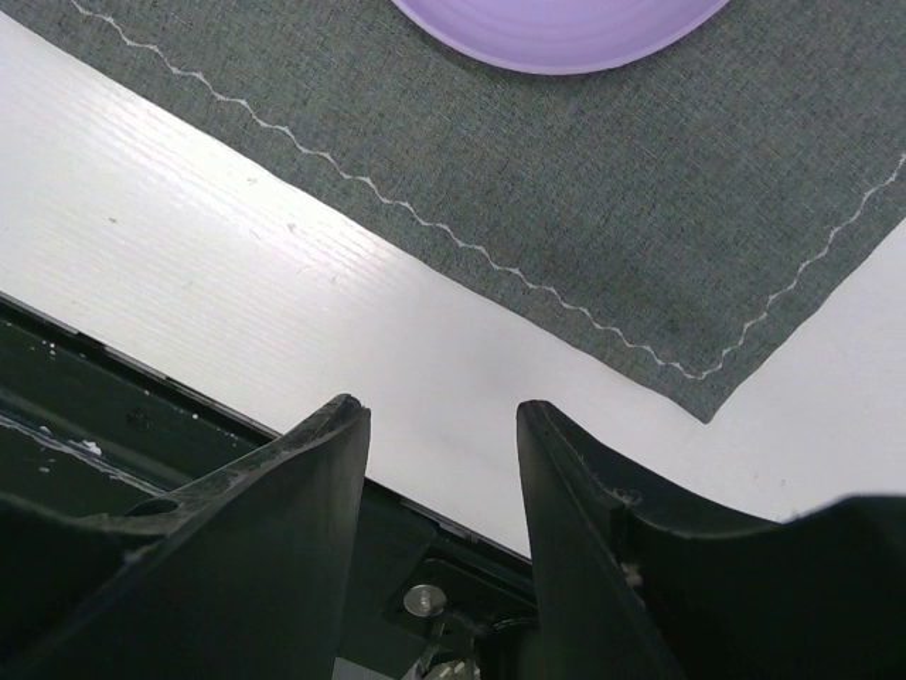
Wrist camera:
the purple plate at (532, 36) offset from gripper (L/R) (cm; positive means left) = -3.8
gripper lateral delta to the placemat at (666, 208) (cm; use signs: + is left) = -11.3
